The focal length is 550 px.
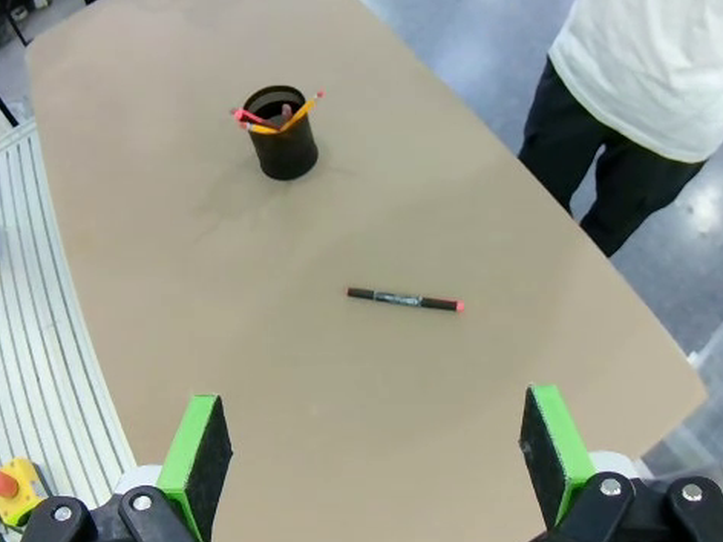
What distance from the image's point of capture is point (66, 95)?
33.94 inches

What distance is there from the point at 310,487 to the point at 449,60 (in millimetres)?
1876

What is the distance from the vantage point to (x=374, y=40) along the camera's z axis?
834 millimetres

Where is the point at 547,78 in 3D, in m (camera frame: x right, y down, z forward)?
(0.344, -0.352, 0.943)

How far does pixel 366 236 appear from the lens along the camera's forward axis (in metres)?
0.679

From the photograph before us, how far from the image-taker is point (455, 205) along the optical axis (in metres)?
0.686

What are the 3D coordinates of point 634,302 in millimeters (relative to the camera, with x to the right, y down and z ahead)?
(324, 40, 605)

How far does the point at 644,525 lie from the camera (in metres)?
0.086

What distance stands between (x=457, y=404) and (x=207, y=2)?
0.835m

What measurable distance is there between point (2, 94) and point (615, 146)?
8.899 ft

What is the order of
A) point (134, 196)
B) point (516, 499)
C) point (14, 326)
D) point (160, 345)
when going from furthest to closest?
point (14, 326)
point (134, 196)
point (160, 345)
point (516, 499)

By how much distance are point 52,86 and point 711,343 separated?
1696 mm

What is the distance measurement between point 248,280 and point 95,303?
8.48 inches

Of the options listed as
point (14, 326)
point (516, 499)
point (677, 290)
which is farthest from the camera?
point (677, 290)

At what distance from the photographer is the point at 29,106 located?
2101 mm

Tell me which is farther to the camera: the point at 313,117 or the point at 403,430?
the point at 313,117

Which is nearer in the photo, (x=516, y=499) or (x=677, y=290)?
(x=516, y=499)

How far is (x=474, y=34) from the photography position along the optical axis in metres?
2.118

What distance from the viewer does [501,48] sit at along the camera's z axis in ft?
6.767

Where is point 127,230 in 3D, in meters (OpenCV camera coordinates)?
(-0.322, -0.054, 0.719)

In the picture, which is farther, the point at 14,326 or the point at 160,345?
the point at 14,326

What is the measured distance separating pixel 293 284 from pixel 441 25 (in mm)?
1869

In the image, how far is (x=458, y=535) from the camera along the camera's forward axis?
1.696 ft
